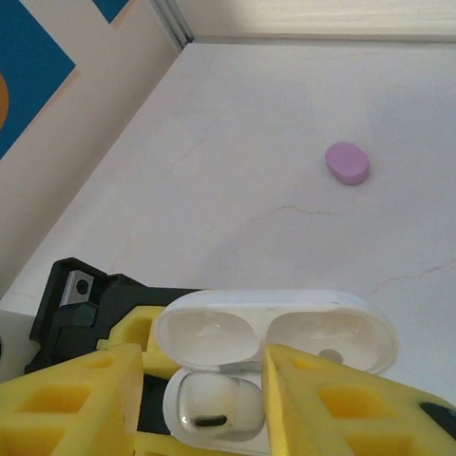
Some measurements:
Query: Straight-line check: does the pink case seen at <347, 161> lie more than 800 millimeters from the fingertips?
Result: no
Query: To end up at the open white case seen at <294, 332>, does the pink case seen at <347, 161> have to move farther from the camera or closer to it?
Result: closer
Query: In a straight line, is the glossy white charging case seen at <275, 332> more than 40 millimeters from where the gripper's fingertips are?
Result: no
